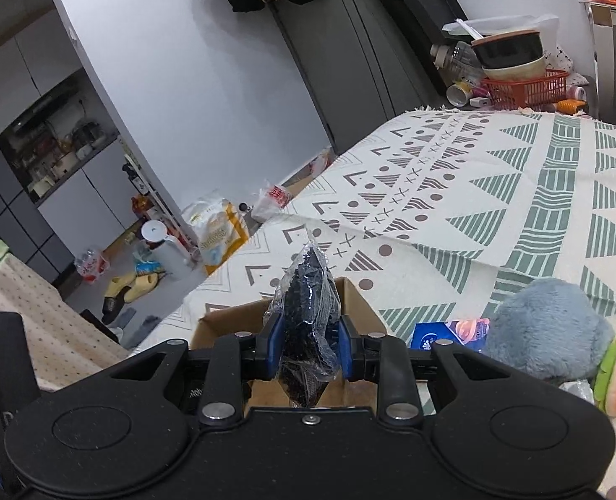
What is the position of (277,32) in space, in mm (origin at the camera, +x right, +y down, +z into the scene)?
(-156, -1080, 1284)

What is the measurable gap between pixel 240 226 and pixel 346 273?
0.959 meters

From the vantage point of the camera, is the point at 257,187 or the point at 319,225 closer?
the point at 319,225

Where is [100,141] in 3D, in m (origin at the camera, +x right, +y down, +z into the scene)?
(-1.571, -0.805, 1.883)

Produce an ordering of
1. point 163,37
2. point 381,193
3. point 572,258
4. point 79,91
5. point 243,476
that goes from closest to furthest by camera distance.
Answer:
point 243,476, point 572,258, point 381,193, point 163,37, point 79,91

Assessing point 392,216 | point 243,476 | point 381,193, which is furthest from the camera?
point 381,193

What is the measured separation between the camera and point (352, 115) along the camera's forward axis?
4.720ft

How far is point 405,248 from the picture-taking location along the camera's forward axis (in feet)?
1.086

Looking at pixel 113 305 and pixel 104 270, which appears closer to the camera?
pixel 113 305

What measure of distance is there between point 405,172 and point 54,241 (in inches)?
112.50

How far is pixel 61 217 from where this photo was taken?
69.84 inches

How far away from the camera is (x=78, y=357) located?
20.62 inches

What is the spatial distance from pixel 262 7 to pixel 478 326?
61.02 inches

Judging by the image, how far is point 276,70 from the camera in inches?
53.45

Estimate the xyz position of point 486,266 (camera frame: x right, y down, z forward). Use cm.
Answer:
(16.7, 1.6, 26.0)

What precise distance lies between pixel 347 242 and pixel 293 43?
4.555ft

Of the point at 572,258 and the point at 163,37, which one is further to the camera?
the point at 163,37

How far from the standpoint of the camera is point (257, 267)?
44.8 centimetres

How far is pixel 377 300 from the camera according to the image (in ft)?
1.034

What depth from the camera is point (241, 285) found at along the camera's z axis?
17.11 inches

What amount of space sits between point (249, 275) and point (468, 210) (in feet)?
1.008

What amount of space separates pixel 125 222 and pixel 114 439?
8.224ft

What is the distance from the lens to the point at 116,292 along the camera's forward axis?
1526 mm
